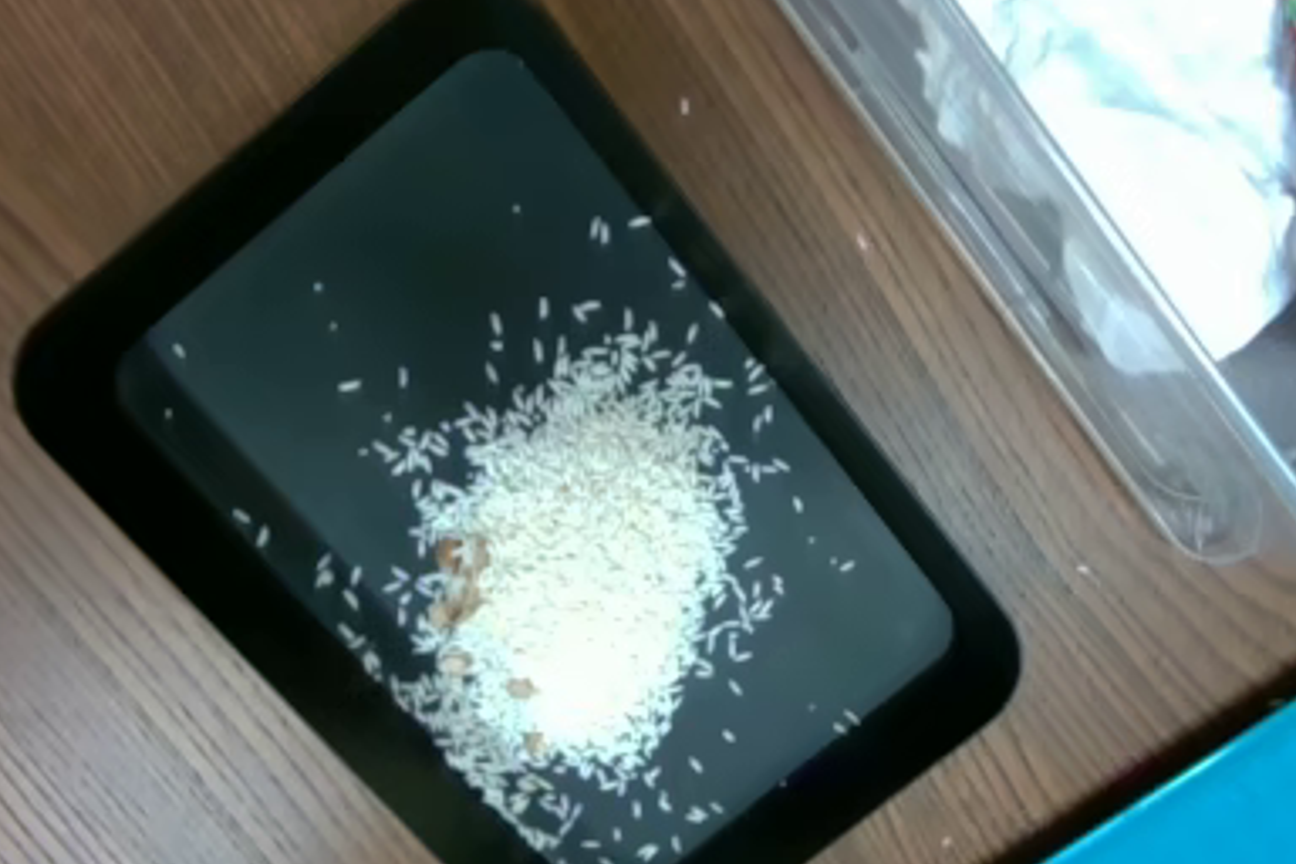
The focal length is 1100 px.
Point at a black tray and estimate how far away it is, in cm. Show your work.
Pixel: (396, 217)
Edge pixels: (233, 160), (810, 852)
Apparent size = √((810 - 233)² + (852 - 160)²) = 901 px
Actual size ≈ 29.6 cm
Depth = focal length · actual size / apparent size = 1100 · 29.6 / 901 = 36.1 cm
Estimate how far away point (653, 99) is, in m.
0.339
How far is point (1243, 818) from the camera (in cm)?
40.6
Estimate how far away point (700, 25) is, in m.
0.336
